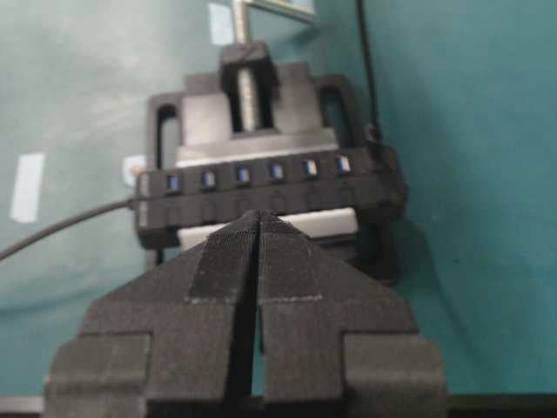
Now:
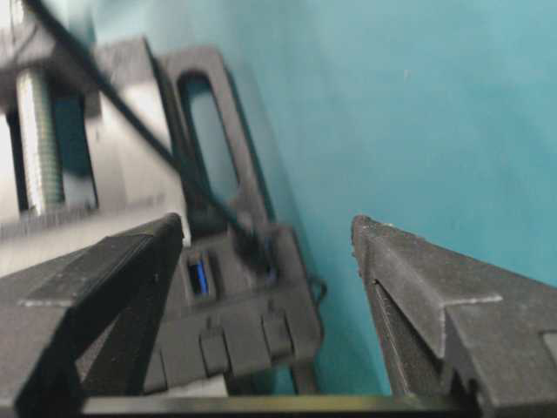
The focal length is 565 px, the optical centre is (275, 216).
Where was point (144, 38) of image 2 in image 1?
[305, 63]
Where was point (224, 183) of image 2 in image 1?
[344, 148]
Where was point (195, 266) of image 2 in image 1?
[338, 159]
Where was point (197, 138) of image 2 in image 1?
[329, 124]
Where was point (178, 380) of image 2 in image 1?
[327, 207]
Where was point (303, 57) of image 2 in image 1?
[397, 88]
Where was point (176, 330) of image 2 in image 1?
[328, 184]
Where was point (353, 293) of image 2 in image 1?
[419, 213]
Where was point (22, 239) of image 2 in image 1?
[246, 137]
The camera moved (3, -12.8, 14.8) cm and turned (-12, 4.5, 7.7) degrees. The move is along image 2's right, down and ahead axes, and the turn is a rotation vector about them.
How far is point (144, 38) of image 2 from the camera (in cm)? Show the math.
In image 1: (305, 63)
Lens distortion: small
Corrected for the turn = (305, 63) rotated by (12, -4.5, -7.7) degrees = (230, -73)
Disparity in y = -73 - 38 = -111 px
Pixels from centre = -73 - 216 = -289 px
Depth = (focal length * move down - pixels from centre * move ahead) / disparity = (565 * (-12.8) - (-289) * 14.8) / (-111) = (-7232 - (-4277.2)) / (-111) = -2954.8 / (-111) = 26.6 cm
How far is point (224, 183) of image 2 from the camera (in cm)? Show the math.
In image 1: (344, 148)
Lens distortion: small
Corrected for the turn = (344, 148) rotated by (12, -4.5, -7.7) degrees = (283, 18)
Disparity in y = 18 - 183 = -165 px
Pixels from centre = 18 - 216 = -198 px
Depth = (focal length * move down - pixels from centre * move ahead) / disparity = (565 * (-12.8) - (-198) * 14.8) / (-165) = (-7232 - (-2930.4)) / (-165) = -4301.6 / (-165) = 26.1 cm
